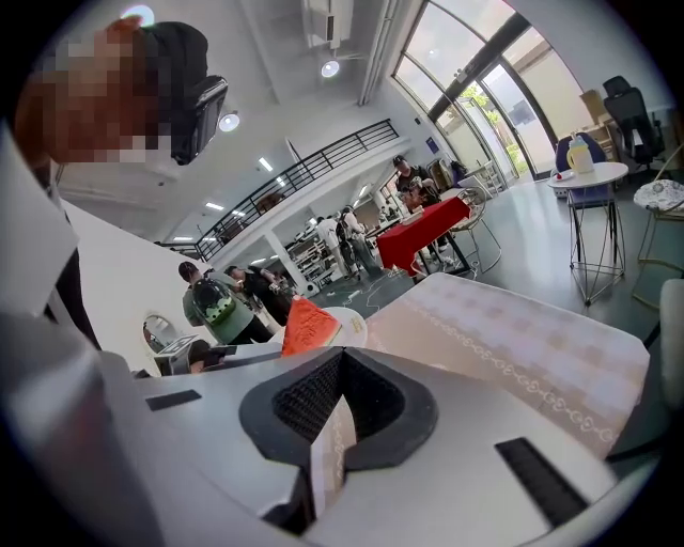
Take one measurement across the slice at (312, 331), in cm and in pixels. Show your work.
Actual span ≈ 5.5 cm
Edge pixels: (286, 325), (334, 337)
Apparent span = √((334 − 286)² + (337 − 325)²) = 49 px
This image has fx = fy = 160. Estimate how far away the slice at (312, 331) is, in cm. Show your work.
Depth = focal length × actual span / apparent span = 160 × 5.5 / 49 = 18.0 cm
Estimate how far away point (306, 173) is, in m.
4.511
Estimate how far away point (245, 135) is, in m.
3.910
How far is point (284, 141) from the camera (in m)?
4.556
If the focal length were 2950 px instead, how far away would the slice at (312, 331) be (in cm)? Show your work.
Depth = focal length × actual span / apparent span = 2950 × 5.5 / 49 = 331.1 cm
